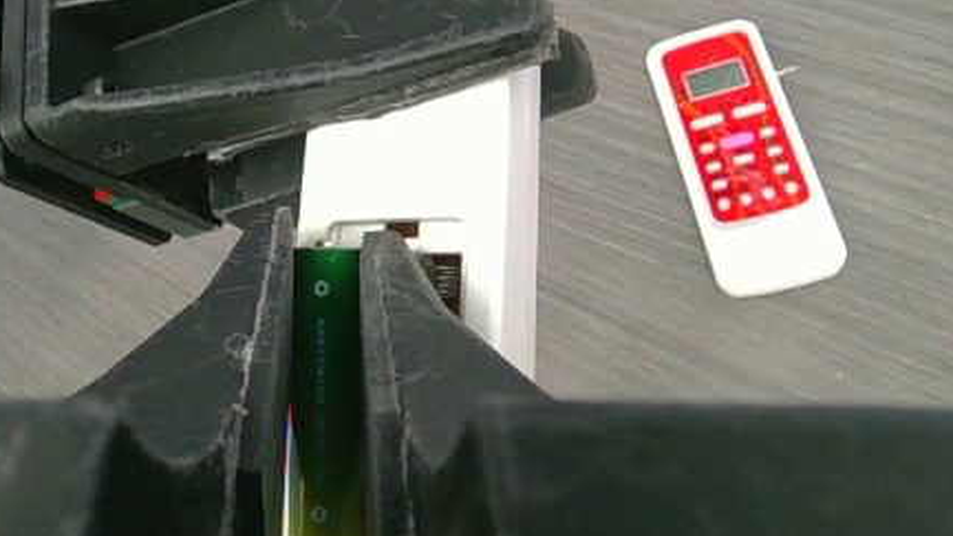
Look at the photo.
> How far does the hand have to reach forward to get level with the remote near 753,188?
Around 17.1 cm
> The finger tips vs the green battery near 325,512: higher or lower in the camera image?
Higher
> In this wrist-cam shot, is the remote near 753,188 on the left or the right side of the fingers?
Right
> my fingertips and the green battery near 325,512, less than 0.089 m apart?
Yes
